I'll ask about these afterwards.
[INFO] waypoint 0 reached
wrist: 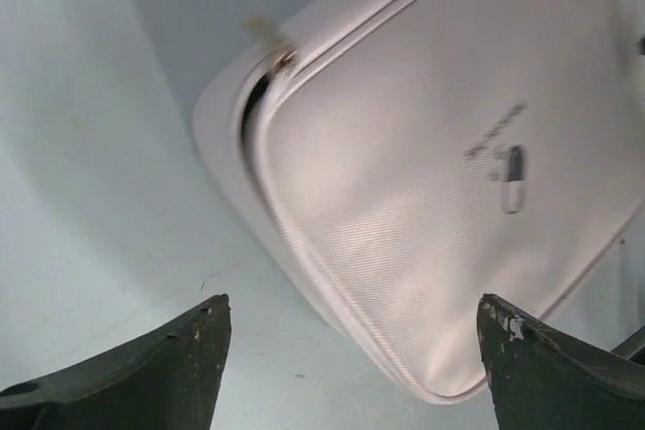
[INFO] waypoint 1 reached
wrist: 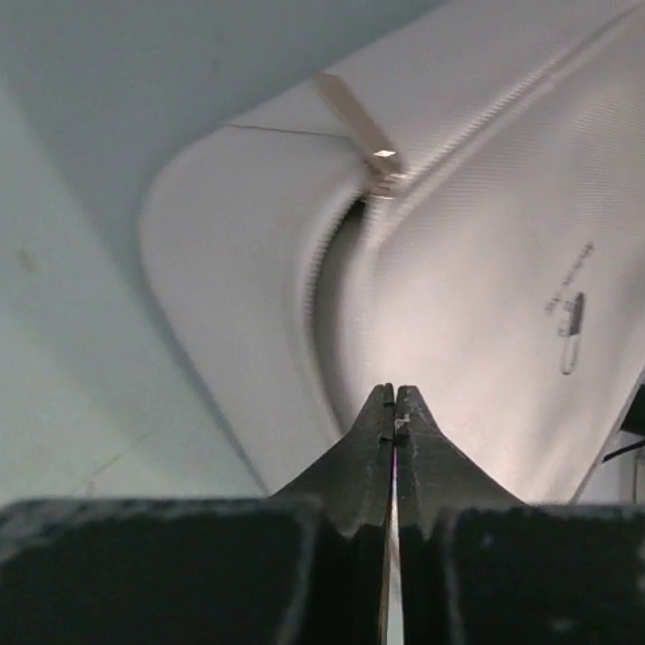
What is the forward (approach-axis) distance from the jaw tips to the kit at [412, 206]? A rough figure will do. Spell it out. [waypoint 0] eight centimetres
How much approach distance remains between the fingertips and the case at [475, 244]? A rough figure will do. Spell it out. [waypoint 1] six centimetres
